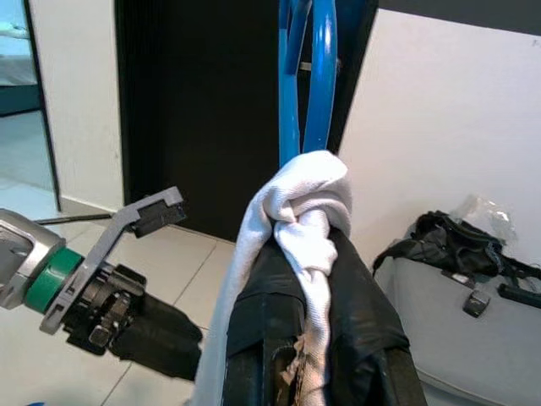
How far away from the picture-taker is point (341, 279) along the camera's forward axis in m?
0.071

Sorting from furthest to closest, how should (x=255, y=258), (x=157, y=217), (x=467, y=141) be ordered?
(x=467, y=141) → (x=157, y=217) → (x=255, y=258)

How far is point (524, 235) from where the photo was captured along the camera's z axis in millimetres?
1067

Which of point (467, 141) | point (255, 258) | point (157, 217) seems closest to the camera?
point (255, 258)

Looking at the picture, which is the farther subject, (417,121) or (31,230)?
(417,121)

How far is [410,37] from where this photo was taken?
0.939 m

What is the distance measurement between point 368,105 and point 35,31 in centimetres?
117.5

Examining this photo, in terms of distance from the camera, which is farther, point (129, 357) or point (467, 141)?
point (467, 141)

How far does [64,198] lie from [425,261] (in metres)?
1.466

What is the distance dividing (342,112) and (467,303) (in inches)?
25.03

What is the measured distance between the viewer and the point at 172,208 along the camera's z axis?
9.58 inches

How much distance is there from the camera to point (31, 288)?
0.247 m

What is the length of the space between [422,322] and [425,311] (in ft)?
0.136

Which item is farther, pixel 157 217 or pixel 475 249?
pixel 475 249

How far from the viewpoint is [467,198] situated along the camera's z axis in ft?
3.473

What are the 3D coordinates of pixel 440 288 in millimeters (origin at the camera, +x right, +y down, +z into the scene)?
(466, 250, 931)

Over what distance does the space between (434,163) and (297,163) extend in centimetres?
108.4

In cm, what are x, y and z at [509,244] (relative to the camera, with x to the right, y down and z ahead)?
(70.0, 13.9, 99.6)

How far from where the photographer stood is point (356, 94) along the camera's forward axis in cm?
103.1

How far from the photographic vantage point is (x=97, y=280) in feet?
0.835

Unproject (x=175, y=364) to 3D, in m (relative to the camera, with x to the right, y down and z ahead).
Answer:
(-0.074, 0.130, 0.264)

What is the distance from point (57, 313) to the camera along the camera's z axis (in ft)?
0.812

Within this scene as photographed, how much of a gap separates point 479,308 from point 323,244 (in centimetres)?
98.4
